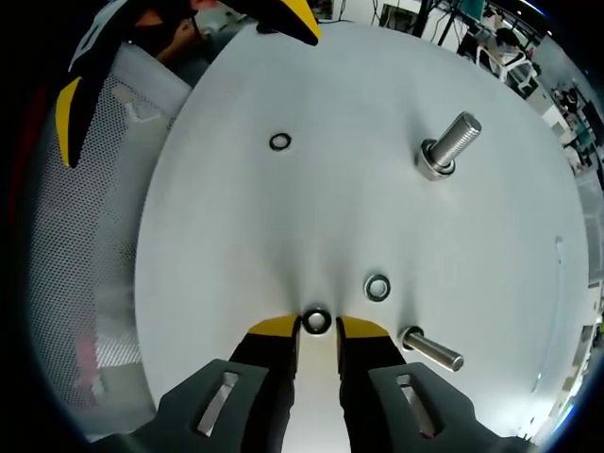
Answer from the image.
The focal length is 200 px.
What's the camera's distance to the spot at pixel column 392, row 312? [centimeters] Approximately 12.2 centimeters.
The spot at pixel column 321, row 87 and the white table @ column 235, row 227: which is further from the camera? The spot at pixel column 321, row 87.
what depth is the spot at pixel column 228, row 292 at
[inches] About 5.0 inches from the camera.
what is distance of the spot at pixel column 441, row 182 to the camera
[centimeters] Looks like 14.3 centimeters.
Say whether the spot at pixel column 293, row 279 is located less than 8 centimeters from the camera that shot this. no
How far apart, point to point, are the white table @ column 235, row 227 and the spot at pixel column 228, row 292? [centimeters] It comes to 4.6 centimeters.
